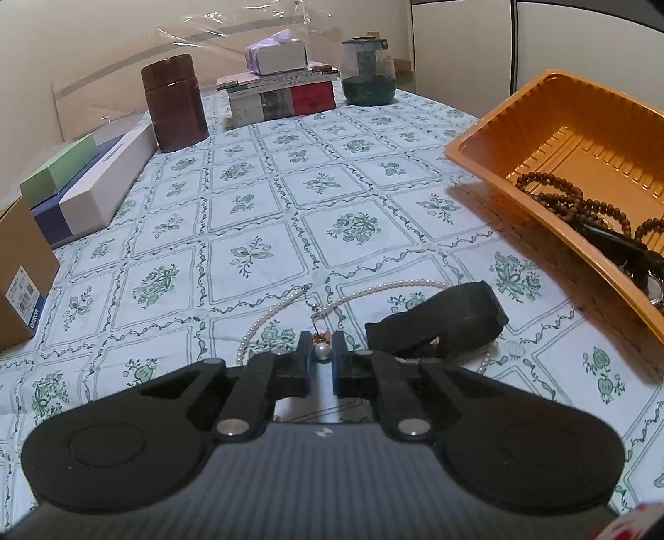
How far into the scene is the surface at (516, 399), counting from the camera? (Unit: centimeters)
6 cm.

Please tell me the depth of the surface at (349, 107) as seen from the camera. (Unit: centimeters)
61 cm.

Is the camera more than 70 cm away from the surface at (445, 28)?
Yes.

How far from the surface at (349, 107) is the surface at (516, 399)? (Unit: centimeters)
66 cm.

How far away does the surface at (455, 84) sit from the point where this was shot? (Unit: centimeters)
142 cm.

Who's farther from the camera here, the surface at (412, 284) or the surface at (437, 374)?
The surface at (412, 284).

How far does the camera sit from the surface at (147, 113)? (Unit: centimeters)
108 cm.

What is the Euclidean distance between the surface at (445, 28) and the surface at (412, 284)? (Unit: centimeters)
181 cm.

